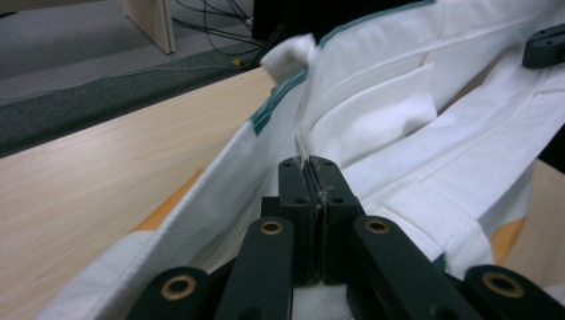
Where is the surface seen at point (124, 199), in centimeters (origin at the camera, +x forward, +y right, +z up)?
(32.3, -17.8, -4.4)

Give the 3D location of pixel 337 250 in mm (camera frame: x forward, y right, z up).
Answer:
(79, 15, -24)

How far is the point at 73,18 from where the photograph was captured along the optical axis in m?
1.982

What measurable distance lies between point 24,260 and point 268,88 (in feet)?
1.277

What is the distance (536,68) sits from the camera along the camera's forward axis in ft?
0.737

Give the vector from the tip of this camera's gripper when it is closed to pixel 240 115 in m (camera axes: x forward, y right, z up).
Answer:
(0.338, -0.075, 0.077)

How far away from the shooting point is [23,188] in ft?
1.022

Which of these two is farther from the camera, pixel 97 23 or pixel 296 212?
pixel 97 23

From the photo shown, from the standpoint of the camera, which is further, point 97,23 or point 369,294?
point 97,23

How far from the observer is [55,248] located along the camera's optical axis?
0.277 m

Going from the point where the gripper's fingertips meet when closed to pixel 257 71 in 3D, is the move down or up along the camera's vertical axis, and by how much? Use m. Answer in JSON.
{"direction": "up", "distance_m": 0.174}

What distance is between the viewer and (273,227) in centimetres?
7.3

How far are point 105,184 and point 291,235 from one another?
0.334m

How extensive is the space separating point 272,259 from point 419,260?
0.030 m

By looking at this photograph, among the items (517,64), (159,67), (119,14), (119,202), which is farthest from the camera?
(119,14)

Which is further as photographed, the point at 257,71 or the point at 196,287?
the point at 257,71

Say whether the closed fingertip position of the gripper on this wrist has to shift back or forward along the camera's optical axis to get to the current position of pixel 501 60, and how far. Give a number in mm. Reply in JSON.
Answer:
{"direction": "forward", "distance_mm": 128}

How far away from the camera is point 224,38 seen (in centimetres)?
211.0

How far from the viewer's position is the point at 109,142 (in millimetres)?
374

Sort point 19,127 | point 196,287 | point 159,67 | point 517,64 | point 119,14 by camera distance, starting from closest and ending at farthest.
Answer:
point 196,287 → point 517,64 → point 19,127 → point 159,67 → point 119,14

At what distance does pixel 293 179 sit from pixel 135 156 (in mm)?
331

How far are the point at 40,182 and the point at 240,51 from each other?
1874 millimetres

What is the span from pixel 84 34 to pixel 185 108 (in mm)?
1981

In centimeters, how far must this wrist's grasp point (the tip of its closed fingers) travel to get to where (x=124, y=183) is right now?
29.7

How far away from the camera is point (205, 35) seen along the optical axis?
209.8 centimetres

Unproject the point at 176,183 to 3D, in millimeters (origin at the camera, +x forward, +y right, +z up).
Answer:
(349, -128, -28)

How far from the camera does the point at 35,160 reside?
1.106 feet
